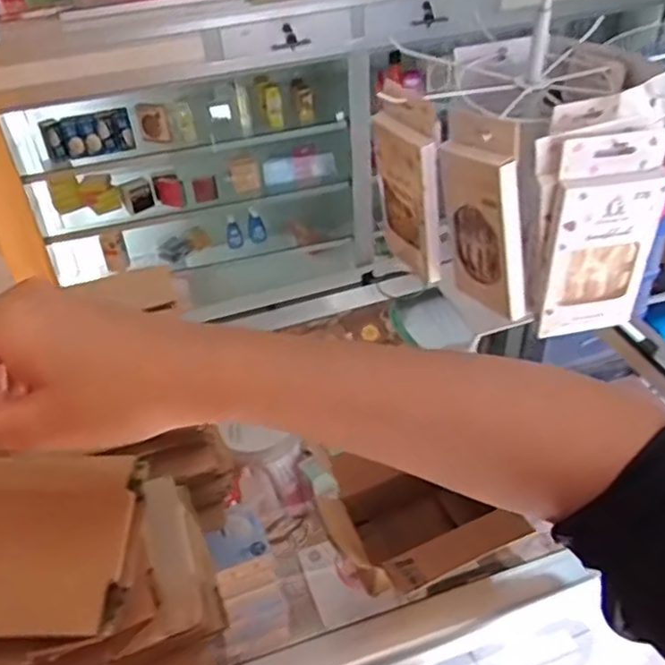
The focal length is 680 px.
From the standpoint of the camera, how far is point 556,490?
0.326 m

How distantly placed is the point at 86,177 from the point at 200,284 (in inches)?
18.02

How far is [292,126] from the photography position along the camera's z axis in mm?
1973

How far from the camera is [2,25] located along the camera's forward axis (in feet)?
5.578

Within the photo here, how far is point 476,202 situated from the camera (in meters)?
0.469

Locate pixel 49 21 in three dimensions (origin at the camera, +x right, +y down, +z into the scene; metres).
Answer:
(-0.698, -0.767, 1.686)

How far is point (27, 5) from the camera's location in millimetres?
1777

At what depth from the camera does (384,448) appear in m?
0.326

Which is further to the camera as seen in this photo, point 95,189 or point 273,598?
point 95,189

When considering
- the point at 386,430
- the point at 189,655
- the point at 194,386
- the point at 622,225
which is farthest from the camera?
the point at 622,225

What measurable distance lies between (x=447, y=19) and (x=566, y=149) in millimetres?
1512

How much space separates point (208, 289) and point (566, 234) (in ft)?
5.677

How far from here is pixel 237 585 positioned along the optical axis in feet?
1.874

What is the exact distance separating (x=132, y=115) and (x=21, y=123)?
396mm

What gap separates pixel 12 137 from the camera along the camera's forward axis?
1.975m

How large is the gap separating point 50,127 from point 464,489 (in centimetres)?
173.6

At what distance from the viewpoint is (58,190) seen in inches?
76.20

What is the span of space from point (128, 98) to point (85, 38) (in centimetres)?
16.7

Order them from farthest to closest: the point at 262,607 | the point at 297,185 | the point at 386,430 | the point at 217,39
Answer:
1. the point at 297,185
2. the point at 217,39
3. the point at 262,607
4. the point at 386,430

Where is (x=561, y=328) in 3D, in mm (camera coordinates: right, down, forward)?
(164, -2, 493)

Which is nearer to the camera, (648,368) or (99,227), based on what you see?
(648,368)

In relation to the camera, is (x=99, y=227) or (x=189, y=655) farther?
(x=99, y=227)

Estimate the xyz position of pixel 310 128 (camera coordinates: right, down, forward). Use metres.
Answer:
(-0.066, -0.587, 1.984)
